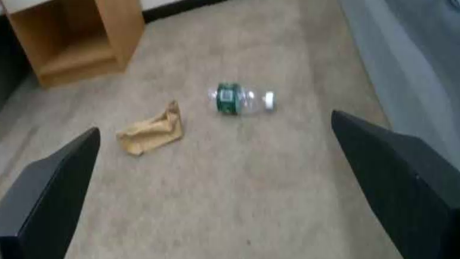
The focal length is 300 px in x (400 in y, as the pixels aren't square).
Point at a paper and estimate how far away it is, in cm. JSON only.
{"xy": [146, 135], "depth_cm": 79.5}
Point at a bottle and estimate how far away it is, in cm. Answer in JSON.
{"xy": [234, 99], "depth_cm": 76.2}
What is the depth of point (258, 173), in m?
0.65
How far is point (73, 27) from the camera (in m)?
1.41
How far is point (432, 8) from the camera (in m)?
0.33
